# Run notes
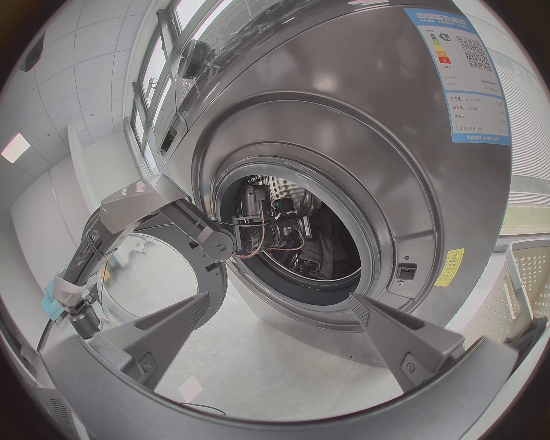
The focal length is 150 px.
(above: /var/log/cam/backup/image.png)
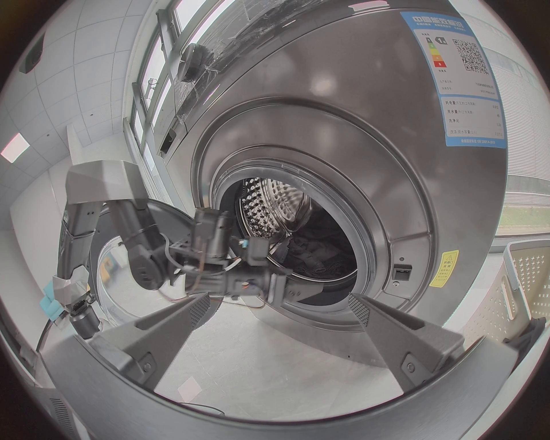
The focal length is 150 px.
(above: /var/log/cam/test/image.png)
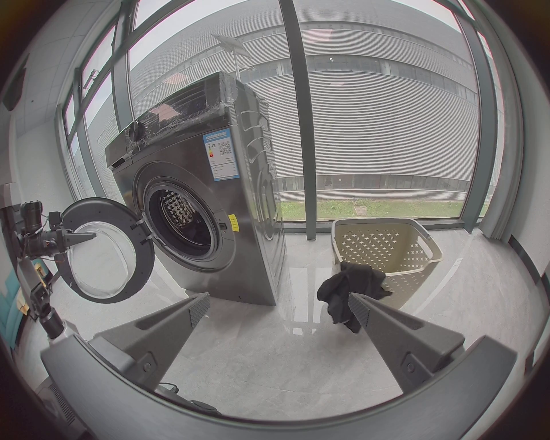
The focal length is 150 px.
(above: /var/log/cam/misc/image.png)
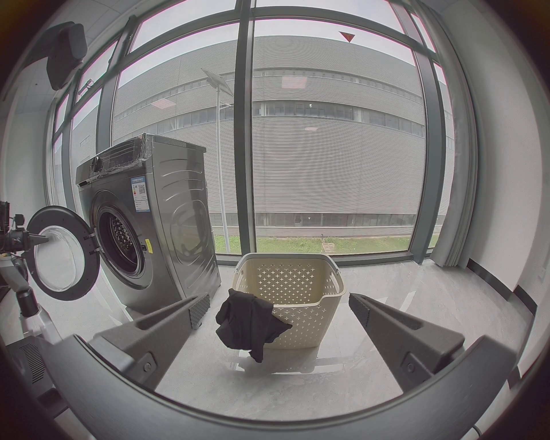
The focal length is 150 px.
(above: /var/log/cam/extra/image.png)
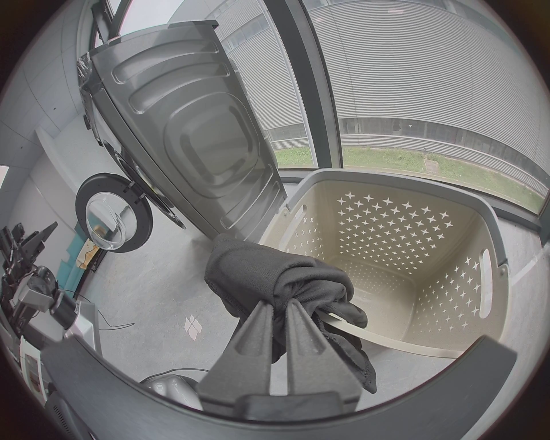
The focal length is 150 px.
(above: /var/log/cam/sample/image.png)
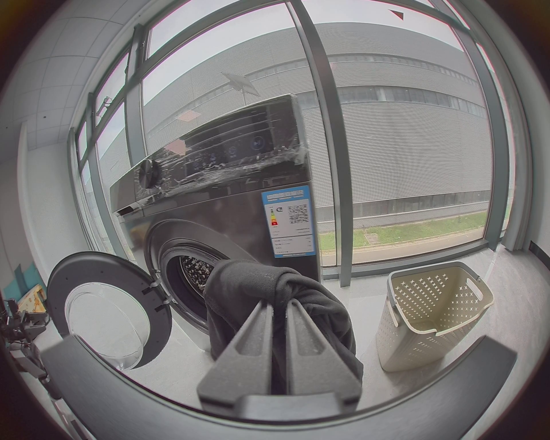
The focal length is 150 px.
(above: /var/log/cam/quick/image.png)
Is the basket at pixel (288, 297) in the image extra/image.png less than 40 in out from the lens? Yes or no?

Yes.

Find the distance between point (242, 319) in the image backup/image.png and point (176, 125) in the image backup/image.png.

~31.1 in.

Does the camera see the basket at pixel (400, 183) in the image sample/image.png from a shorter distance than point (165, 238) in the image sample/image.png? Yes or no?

Yes.

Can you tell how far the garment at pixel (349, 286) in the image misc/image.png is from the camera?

~14.2 in.

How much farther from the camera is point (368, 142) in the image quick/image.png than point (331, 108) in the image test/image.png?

21.3 in.

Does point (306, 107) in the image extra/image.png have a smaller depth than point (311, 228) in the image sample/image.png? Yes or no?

No.

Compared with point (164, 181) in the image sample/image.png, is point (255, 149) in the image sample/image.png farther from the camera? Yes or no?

Yes.

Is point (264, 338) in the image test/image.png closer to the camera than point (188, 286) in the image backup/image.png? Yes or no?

No.

